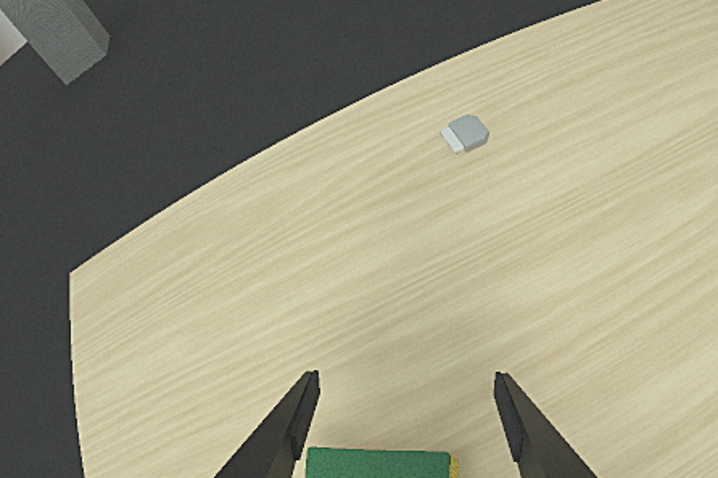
[request] How should the TCP move, along its own three axes, to reach the plug? Answer in a sentence.
[reply] Go 4.7 centimeters right, 7.8 centimeters up and 26.4 centimeters forward.
[request] How far in front of the tool tip does the surface at (x=501, y=203) sit along the gripper's pointing direction, ignoring sideways offset? Tell me briefly.
[reply] 22.2 centimeters ahead.
[request] Which way should you move, and how far in each direction, so you point directly at the surface at (x=615, y=113)? Tell me briefly.
[reply] 17.6 centimeters right and 10.1 centimeters up, then it's aligned.
[request] The surface at (x=501, y=203), left of the hand or right of it? Tell me briefly.
[reply] Right, judging by the image.
[request] Guess how far the surface at (x=615, y=113) is from the lens. Tell me briefly.
[reply] Maybe 38.6 centimeters.
